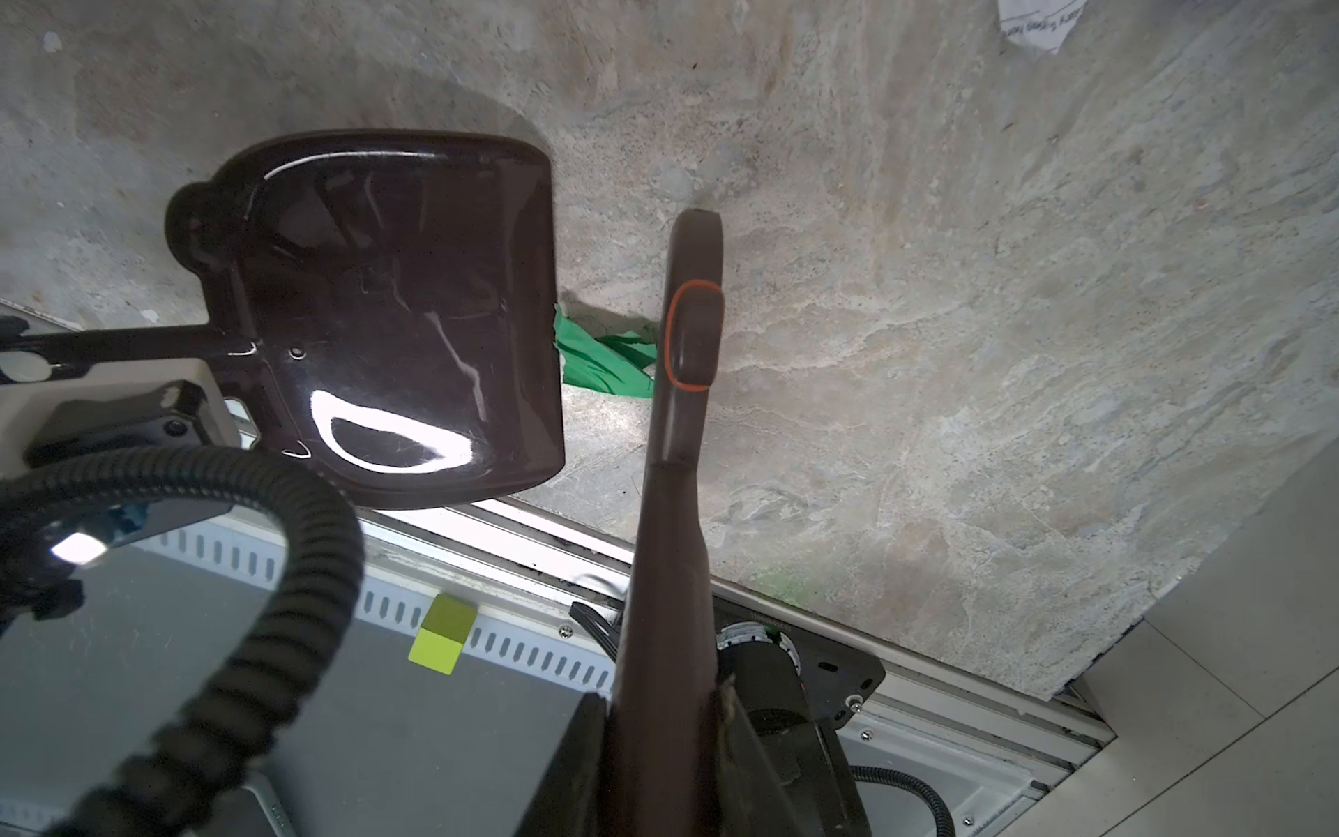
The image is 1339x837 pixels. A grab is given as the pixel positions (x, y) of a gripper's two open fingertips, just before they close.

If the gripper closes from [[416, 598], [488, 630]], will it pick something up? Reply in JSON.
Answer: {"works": true}

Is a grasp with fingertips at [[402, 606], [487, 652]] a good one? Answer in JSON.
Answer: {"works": true}

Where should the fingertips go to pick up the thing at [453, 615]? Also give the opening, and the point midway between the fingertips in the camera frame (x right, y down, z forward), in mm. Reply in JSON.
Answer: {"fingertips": [[415, 608], [485, 635]], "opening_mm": 50, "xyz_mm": [-135, 109, 326]}

